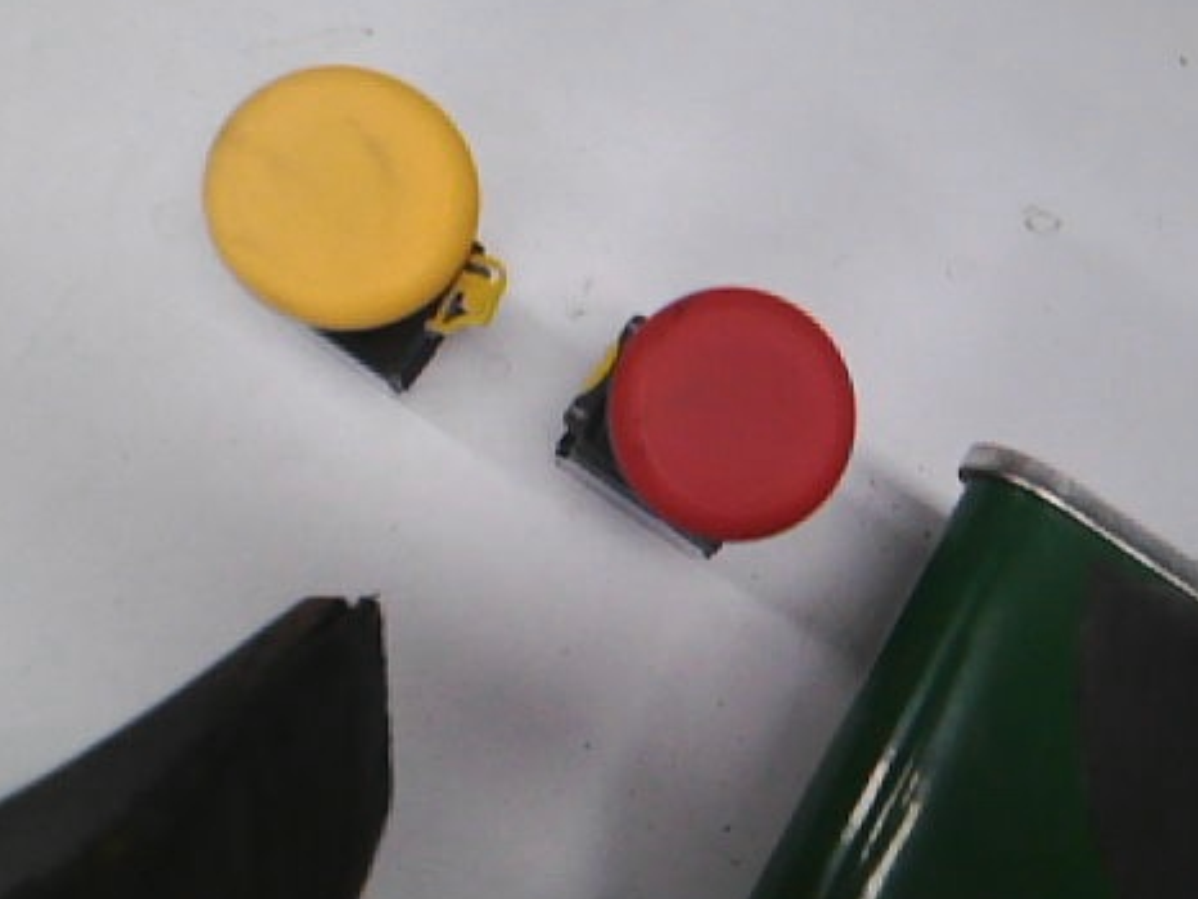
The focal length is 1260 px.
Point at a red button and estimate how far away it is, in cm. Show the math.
Pixel: (731, 409)
Opposite edges: (617, 341), (832, 492)
Apparent size = √((832 - 617)² + (492 - 341)²) = 263 px
Physical size ≈ 4.1 cm
Depth = focal length × physical size / apparent size = 1260 × 4.1 / 263 = 19.6 cm
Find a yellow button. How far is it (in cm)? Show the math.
Pixel: (340, 196)
Opposite edges: (270, 307), (454, 124)
Apparent size = √((454 - 270)² + (307 - 124)²) = 260 px
Physical size ≈ 3.8 cm
Depth = focal length × physical size / apparent size = 1260 × 3.8 / 260 = 18.4 cm
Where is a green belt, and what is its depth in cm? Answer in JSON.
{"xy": [988, 854], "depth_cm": 19.6}
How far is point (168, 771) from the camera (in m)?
0.08
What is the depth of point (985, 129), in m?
0.29
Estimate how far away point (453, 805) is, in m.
0.24
